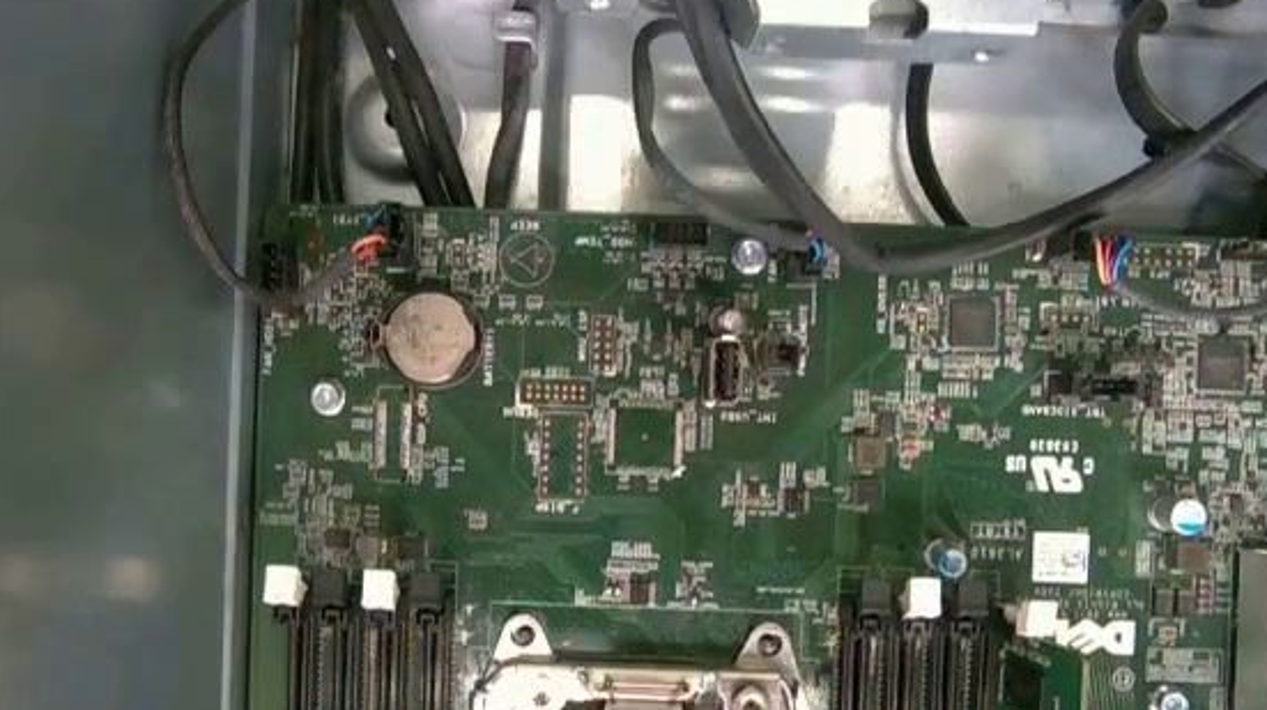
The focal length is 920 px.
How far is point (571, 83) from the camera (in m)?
0.22
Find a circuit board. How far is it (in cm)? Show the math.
Location: (985, 481)
Edges: (257, 560), (1236, 570)
Size in the image = sqrt((1236 - 257)**2 + (570 - 560)**2) = 979 px
Real size ~ 22.5 cm
Depth = focal length * real size / size in the image = 920 * 22.5 / 979 = 21.1 cm
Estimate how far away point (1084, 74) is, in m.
0.22
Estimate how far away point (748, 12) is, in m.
0.13
